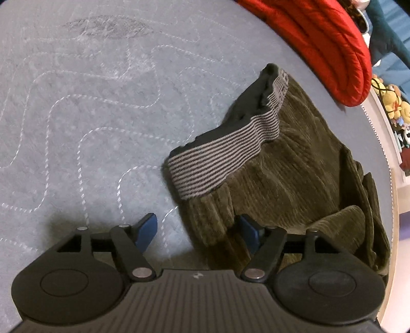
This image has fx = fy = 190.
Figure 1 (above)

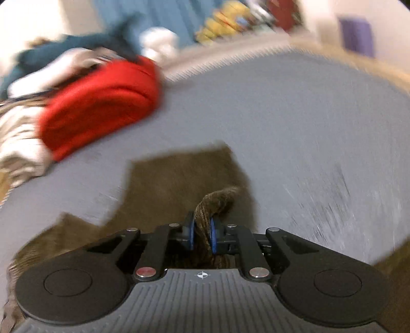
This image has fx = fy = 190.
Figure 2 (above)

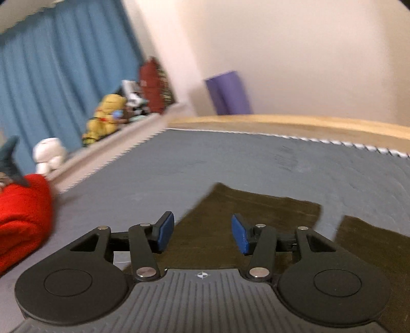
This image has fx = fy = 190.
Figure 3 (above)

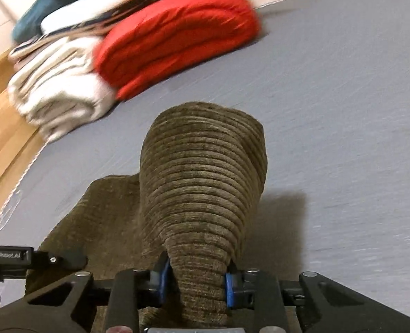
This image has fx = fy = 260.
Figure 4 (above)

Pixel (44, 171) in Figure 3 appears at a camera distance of 86.2 cm.
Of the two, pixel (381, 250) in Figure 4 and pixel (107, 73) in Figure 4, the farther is pixel (107, 73) in Figure 4.
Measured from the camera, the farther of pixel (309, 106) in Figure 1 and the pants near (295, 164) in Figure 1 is pixel (309, 106) in Figure 1.
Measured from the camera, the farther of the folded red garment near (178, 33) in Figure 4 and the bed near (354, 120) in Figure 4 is the folded red garment.
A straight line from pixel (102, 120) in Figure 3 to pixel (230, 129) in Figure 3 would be 92.5 cm long.
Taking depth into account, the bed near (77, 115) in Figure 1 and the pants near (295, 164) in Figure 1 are 27.2 cm apart.
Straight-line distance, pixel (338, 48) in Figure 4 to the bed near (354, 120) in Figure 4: 29.4 cm.
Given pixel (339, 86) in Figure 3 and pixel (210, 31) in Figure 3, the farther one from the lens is pixel (210, 31) in Figure 3.
